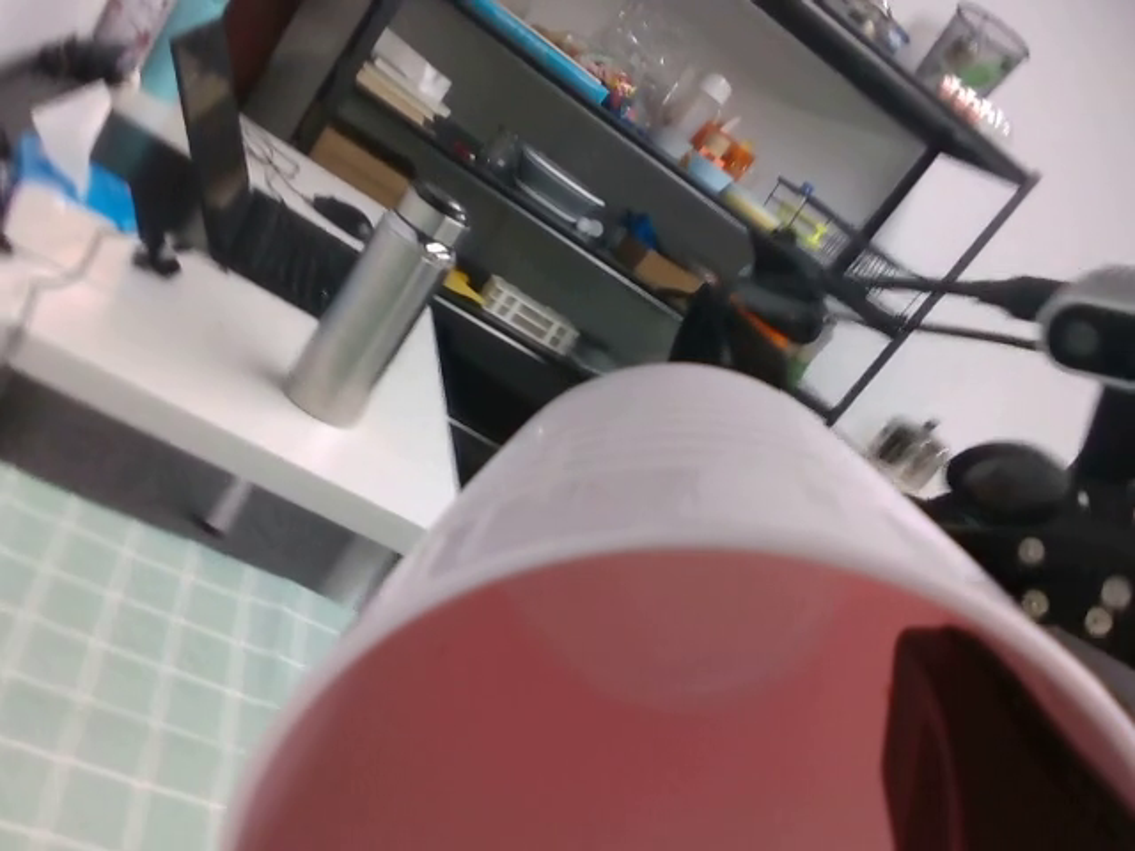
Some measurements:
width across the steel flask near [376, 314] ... 0.073 m.
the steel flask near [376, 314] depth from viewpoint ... 1.005 m.
